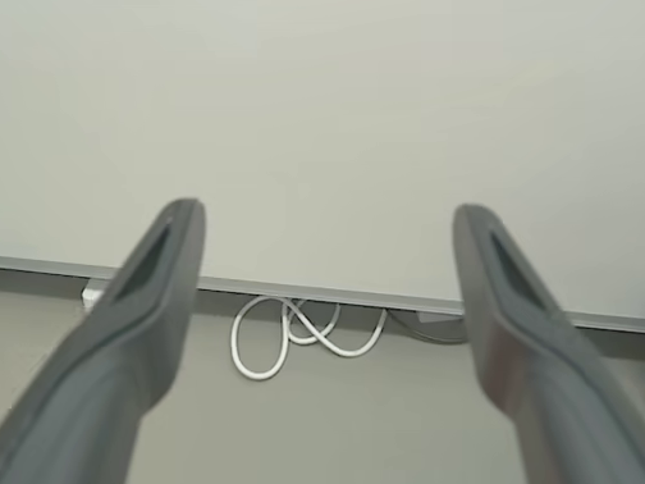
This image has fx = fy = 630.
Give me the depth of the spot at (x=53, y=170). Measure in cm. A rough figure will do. 80
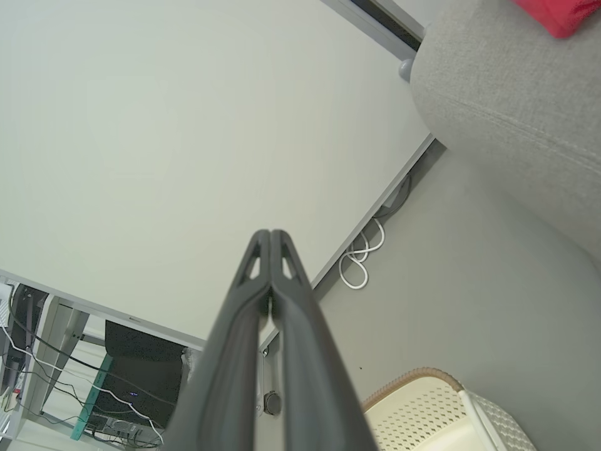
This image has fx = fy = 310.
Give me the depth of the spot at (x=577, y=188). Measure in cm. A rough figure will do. 21
